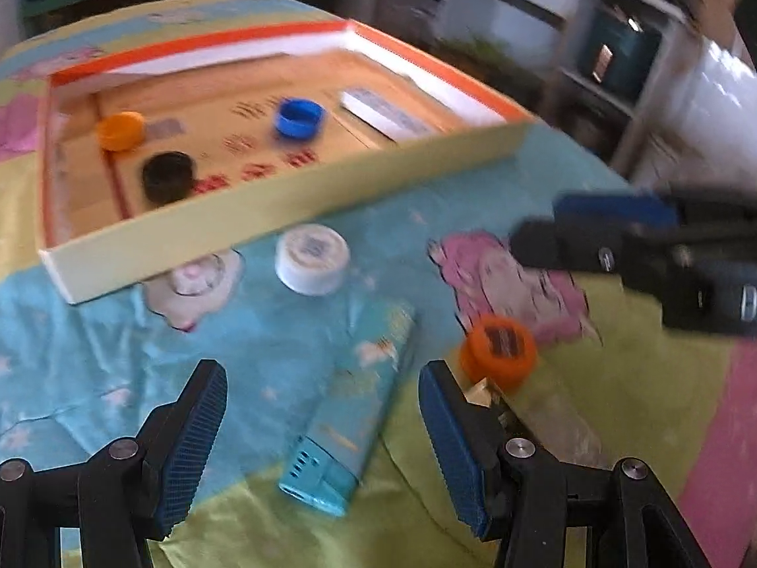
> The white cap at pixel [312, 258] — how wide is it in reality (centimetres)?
3.0 cm.
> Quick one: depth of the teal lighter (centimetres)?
11.0 cm.
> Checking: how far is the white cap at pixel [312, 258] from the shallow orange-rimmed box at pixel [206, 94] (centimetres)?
19.0 cm.
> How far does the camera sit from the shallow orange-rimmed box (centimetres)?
28.1 cm.
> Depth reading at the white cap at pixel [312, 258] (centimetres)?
16.5 cm.
